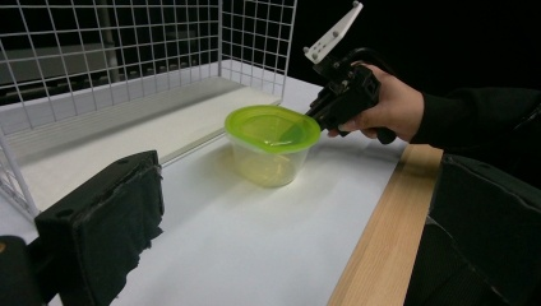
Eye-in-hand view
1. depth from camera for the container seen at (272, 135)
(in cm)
35.8 centimetres.
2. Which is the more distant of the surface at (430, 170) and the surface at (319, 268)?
The surface at (430, 170).
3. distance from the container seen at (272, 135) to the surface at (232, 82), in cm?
25.0 centimetres.
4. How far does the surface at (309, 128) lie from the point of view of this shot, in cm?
33.2 centimetres.
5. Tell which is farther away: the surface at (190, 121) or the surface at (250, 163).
The surface at (190, 121).
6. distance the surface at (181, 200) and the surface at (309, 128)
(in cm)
16.6 centimetres.
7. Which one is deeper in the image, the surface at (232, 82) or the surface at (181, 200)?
The surface at (232, 82).
